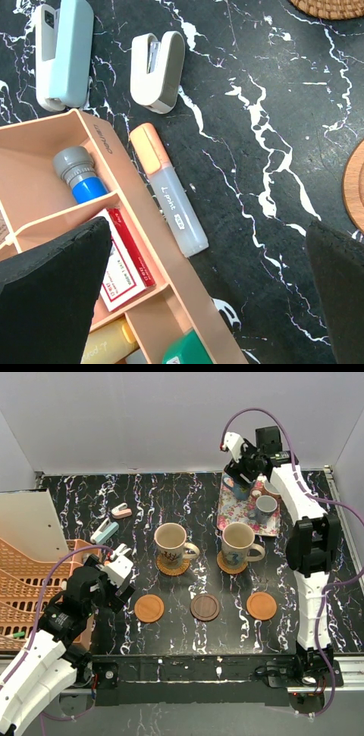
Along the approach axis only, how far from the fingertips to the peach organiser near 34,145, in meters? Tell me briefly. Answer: 0.119 metres.
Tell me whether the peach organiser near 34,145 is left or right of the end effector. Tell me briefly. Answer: Left, as far as I can tell.
